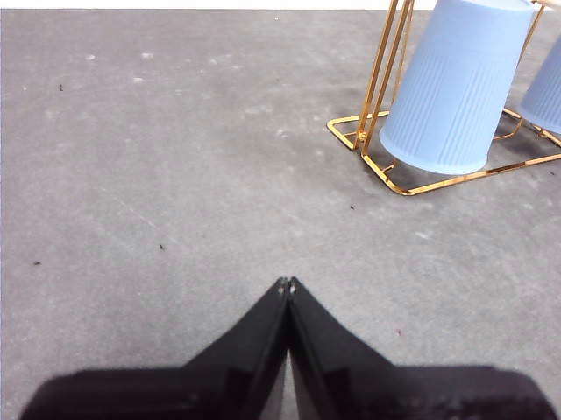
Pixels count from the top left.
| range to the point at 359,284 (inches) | 10.1 |
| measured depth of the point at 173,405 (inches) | 2.0 |
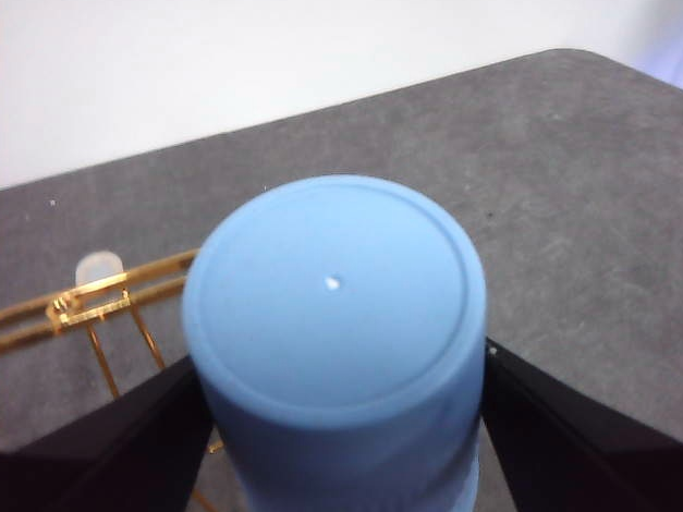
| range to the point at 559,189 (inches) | 19.5 |
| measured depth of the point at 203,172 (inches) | 21.7 |
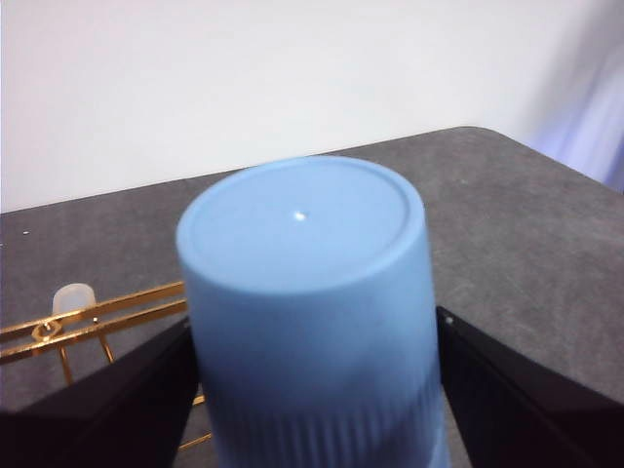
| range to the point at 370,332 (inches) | 3.5 |
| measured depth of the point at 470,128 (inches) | 32.4 |
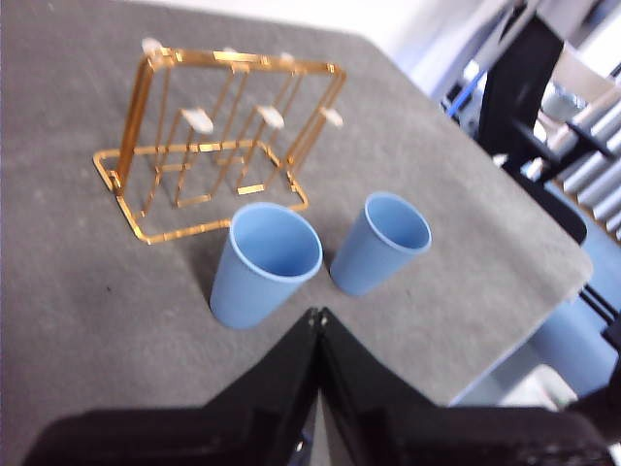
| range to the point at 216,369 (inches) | 15.3 |
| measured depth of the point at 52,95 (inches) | 19.6 |
